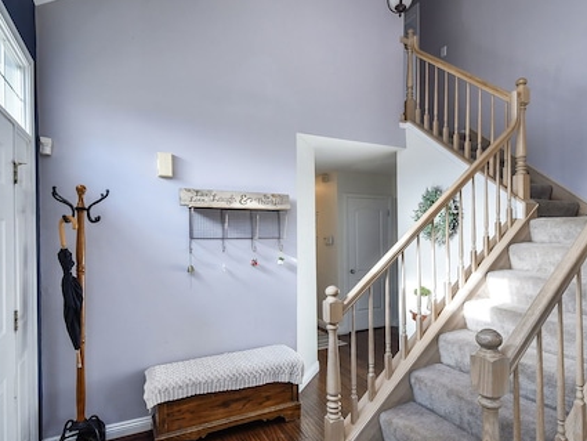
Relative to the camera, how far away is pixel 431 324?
2355 mm

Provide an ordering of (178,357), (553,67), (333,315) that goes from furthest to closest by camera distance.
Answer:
(553,67), (178,357), (333,315)

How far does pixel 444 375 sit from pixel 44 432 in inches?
104

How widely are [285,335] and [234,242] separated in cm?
93

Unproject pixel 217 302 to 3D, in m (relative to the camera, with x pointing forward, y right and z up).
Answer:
(3.11, -0.59, -0.67)

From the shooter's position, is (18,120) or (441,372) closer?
(441,372)

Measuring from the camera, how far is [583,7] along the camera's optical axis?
3376mm

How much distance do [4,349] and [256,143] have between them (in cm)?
214

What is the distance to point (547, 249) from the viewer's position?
2298 mm

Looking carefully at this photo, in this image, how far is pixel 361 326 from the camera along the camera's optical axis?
5.57 metres

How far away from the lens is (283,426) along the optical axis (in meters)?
2.79

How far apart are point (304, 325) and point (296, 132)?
5.86ft

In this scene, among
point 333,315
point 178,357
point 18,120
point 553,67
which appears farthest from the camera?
point 553,67

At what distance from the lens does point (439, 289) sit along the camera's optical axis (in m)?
3.34

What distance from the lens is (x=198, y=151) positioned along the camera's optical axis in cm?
312

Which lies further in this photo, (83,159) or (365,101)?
(365,101)

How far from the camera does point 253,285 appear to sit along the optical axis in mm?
3228

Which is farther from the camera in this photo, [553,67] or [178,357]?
[553,67]

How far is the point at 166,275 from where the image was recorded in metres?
2.99

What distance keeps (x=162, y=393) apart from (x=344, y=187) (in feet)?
12.4

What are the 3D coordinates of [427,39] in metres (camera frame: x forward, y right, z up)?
(5.41, 1.94, 2.56)

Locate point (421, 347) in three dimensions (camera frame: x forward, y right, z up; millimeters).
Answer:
(2226, 804, -793)

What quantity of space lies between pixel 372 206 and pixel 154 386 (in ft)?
13.4
